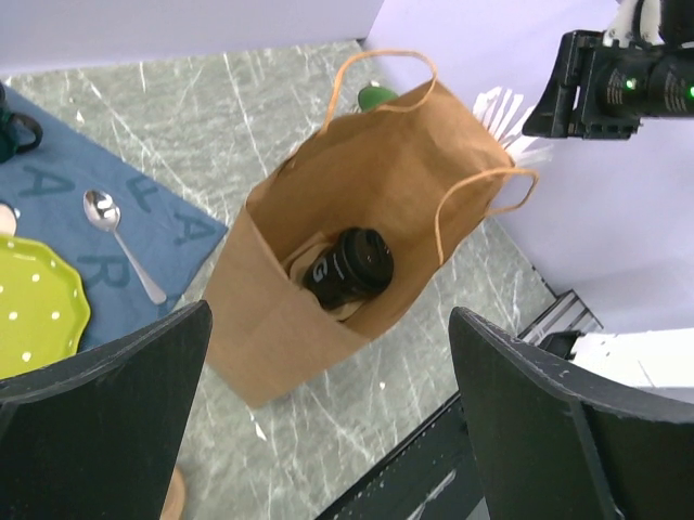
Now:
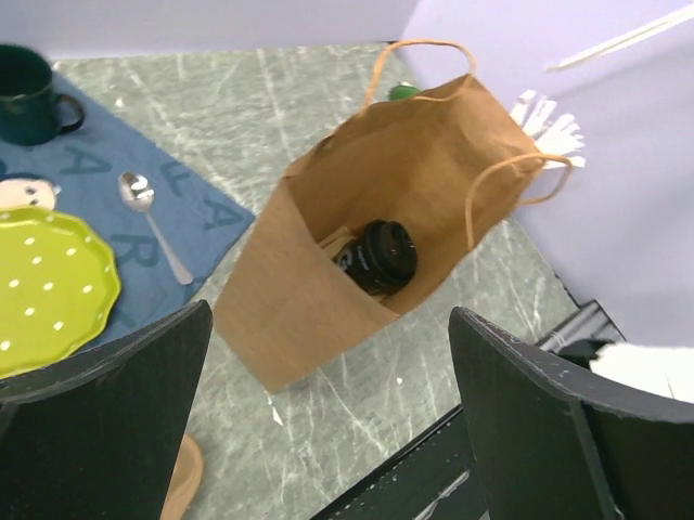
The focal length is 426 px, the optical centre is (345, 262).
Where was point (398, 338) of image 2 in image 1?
[379, 342]
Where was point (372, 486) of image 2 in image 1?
[360, 494]
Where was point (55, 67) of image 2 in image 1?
[8, 83]
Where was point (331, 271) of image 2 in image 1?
[300, 295]
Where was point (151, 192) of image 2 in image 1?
[117, 210]
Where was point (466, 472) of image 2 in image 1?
[453, 472]
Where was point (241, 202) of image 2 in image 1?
[212, 213]
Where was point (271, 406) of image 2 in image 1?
[254, 422]
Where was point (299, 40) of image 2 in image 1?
[265, 42]
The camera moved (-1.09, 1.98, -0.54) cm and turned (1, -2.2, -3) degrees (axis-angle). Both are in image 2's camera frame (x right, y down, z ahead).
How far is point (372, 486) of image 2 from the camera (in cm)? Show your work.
Match in image 1: (360, 494)
Lens distortion: small
With the camera's turn undone = (360, 494) rotated by (-1, 2.2, 3) degrees = (364, 505)
Disparity in y = 505 - 486 = 19 px
Pixels from centre = 505 - 262 = 243 px
Depth = (focal length × move down - pixels from centre × move ahead) / disparity = (426 × 1.98 - 243 × (-0.54)) / 19 = (843.48 - (-131.22)) / 19 = 974.7 / 19 = 51.3 cm
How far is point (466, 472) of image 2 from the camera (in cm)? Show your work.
Match in image 1: (453, 472)
Lens distortion: small
With the camera's turn undone = (453, 472) rotated by (-1, 2.2, 3) degrees = (460, 489)
Disparity in y = 489 - 472 = 17 px
Pixels from centre = 489 - 262 = 227 px
Depth = (focal length × move down - pixels from centre × move ahead) / disparity = (426 × 1.98 - 227 × (-0.54)) / 17 = (843.48 - (-122.58)) / 17 = 966.06 / 17 = 56.8 cm
